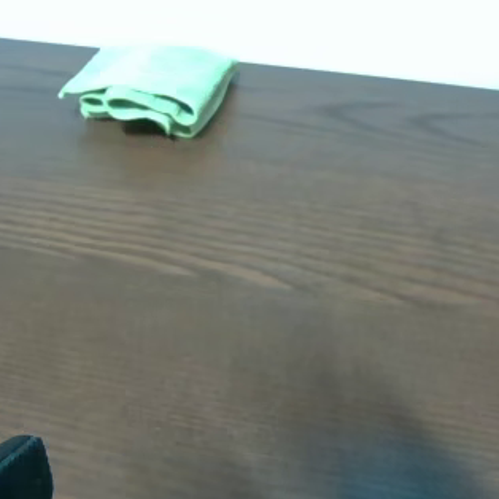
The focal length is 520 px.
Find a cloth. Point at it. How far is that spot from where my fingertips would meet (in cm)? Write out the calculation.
Where the fingertips would meet: at (277, 465), depth ≈ 9.5 cm
Cloth: at (153, 83), depth ≈ 43.8 cm
Ahead = object depth − fingertip depth = 43.8 − 9.5 = 34.3 cm
Right of the fingertips ≈ -10.9 cm
Down from the fingertips ≈ -20.3 cm
Total distance = √(ahead² + right² + down²) = √(34.3² + (-10.9)² + (-20.3)²) = 41.3 cm
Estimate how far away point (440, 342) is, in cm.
29.9
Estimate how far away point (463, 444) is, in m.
0.252
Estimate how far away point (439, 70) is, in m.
0.573
